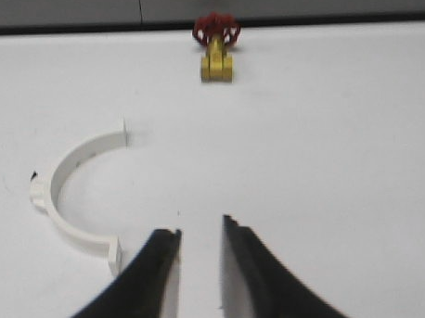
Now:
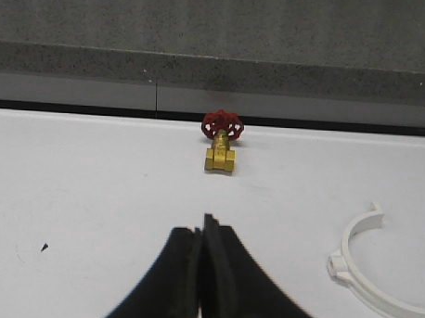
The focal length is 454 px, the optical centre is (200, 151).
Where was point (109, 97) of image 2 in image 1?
[88, 12]
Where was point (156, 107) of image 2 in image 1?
[141, 18]
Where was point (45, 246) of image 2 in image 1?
[35, 174]
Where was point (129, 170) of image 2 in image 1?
[118, 89]
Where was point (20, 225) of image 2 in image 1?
[5, 157]
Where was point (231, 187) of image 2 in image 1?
[230, 97]
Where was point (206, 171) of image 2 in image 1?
[202, 81]
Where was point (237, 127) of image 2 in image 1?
[233, 31]
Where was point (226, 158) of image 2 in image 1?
[224, 65]
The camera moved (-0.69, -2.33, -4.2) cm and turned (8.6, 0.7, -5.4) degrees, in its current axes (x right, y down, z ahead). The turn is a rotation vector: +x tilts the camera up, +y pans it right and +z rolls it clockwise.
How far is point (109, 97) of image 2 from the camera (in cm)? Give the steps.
Match in image 1: (88, 12)
Lens distortion: small
Corrected for the turn = (88, 12) rotated by (-8.6, -0.7, 5.4) degrees = (96, 74)
Shift in y = 74 - 97 = -23 px
Pixels from centre = 74 - 151 = -77 px
Depth = (focal length * move down - pixels from centre * move ahead) / shift = (454 * (-2.33) - (-77) * (-4.2)) / (-23) = (-1057.82 - 323.4) / (-23) = -1381.22 / (-23) = 60.1 cm
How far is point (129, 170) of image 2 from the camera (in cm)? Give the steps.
Match in image 1: (118, 89)
Lens distortion: small
Corrected for the turn = (118, 89) rotated by (-8.6, -0.7, 5.4) degrees = (116, 150)
Shift in y = 150 - 170 = -20 px
Pixels from centre = 150 - 151 = -1 px
Depth = (focal length * move down - pixels from centre * move ahead) / shift = (454 * (-2.33) - (-1) * (-4.2)) / (-20) = (-1057.82 - 4.2) / (-20) = -1062.02 / (-20) = 53.1 cm
